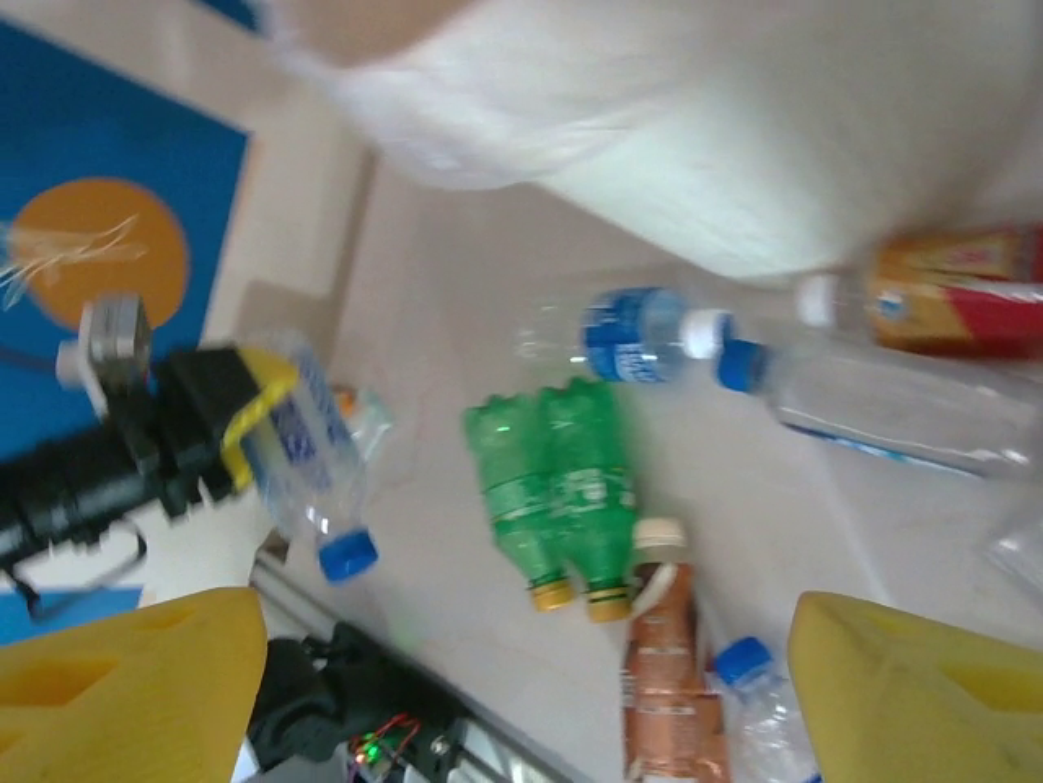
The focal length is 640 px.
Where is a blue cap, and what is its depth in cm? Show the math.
Position in the image: (346, 555)
Edge pixels: (321, 566), (373, 545)
Apparent size = √((373 − 321)² + (566 − 545)²) = 56 px
Actual size ≈ 3.0 cm
Distance from the camera = focal length × actual size ÷ apparent size = 640 × 3.0 ÷ 56 = 34.3 cm
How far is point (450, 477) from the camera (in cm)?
58.9
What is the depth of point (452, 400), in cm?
60.8
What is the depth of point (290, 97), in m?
0.78
